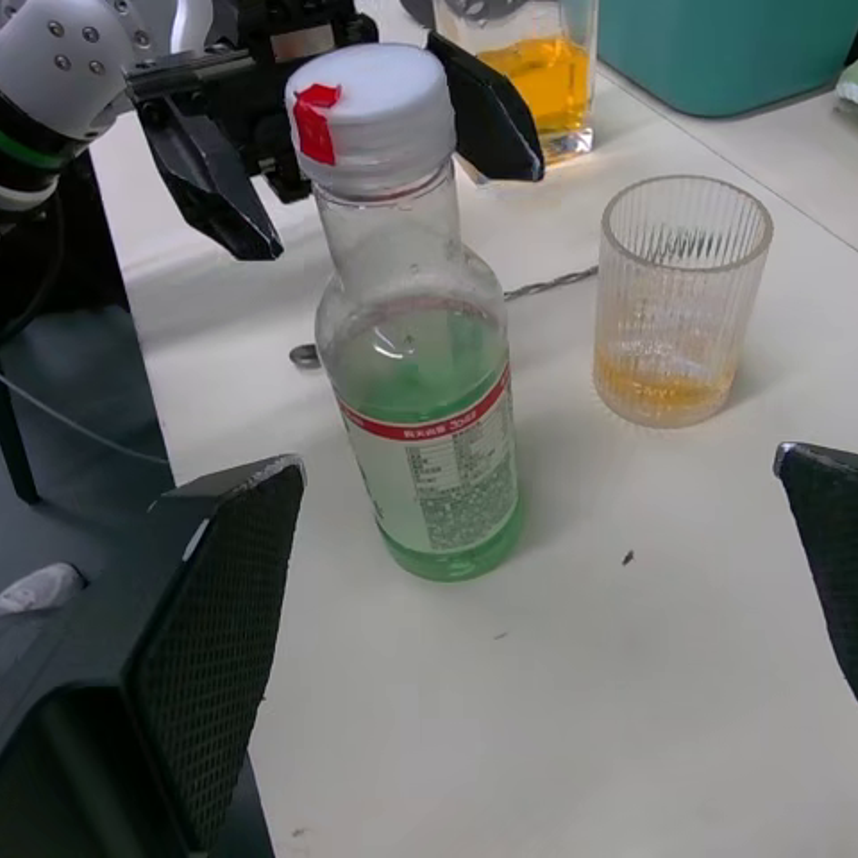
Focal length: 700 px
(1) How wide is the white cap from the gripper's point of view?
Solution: Something like 3.6 centimetres.
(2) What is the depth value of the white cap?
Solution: Looks like 14.7 centimetres.
